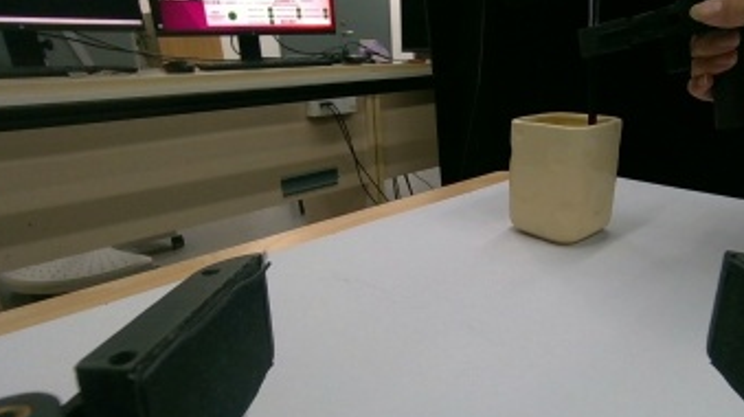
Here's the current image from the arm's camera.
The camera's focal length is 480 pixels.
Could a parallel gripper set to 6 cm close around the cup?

No

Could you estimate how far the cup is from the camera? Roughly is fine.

41 cm

